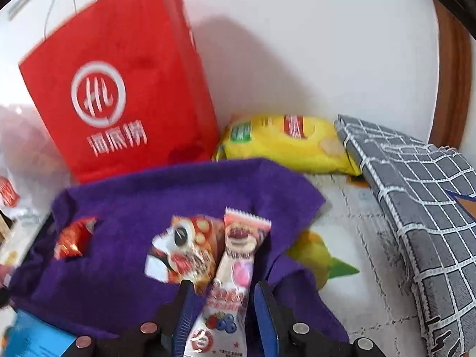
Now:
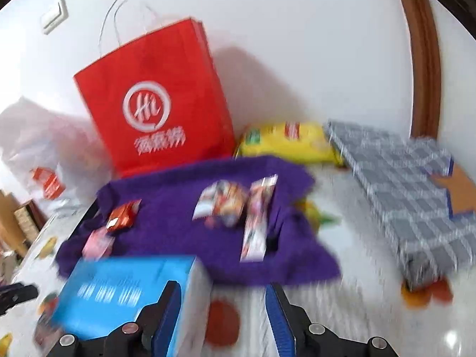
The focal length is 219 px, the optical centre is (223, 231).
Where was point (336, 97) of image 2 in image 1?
[350, 86]
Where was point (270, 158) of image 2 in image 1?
[263, 164]
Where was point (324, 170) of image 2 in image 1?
[336, 185]
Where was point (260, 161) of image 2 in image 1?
[249, 166]
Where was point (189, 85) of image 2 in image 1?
[150, 63]
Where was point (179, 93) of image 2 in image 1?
[137, 76]
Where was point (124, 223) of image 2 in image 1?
[76, 248]
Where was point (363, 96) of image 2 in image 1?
[382, 88]
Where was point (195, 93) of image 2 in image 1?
[159, 74]
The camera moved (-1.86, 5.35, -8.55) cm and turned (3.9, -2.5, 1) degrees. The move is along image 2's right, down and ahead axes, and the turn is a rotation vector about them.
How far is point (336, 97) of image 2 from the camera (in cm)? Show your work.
In image 1: (350, 86)
Lens distortion: too large to triangulate
Depth by eye ≈ 34.5 cm
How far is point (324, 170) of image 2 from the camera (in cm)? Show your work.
In image 1: (336, 185)
Lens distortion: too large to triangulate
Depth by eye ≈ 32.2 cm
